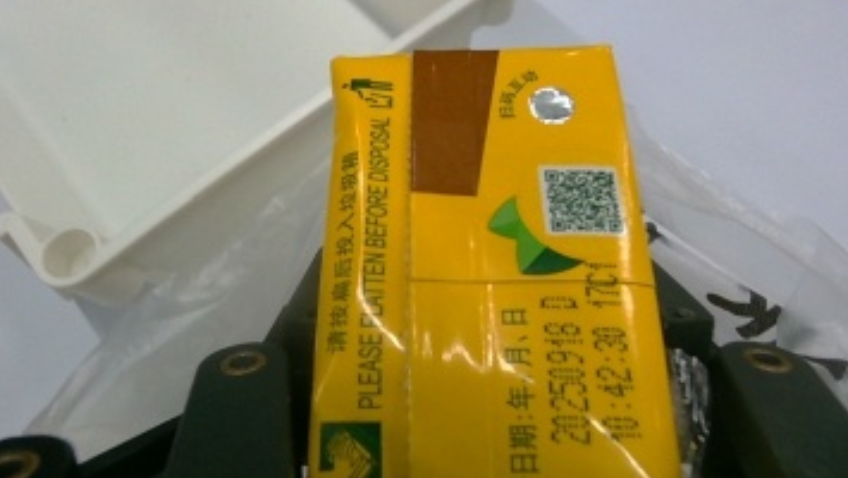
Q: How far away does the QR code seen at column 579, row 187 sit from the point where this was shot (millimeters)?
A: 77 millimeters
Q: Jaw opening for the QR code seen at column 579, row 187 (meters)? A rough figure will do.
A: 0.01 meters
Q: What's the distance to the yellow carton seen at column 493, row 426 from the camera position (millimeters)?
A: 66 millimeters
